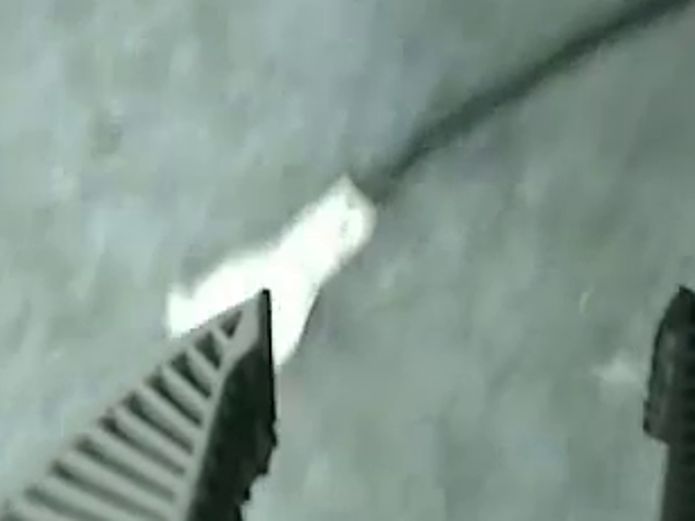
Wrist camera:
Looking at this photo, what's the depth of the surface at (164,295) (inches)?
Around 7.4 in
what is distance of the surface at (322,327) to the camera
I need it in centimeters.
Around 19.2 cm
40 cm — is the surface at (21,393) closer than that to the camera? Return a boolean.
True
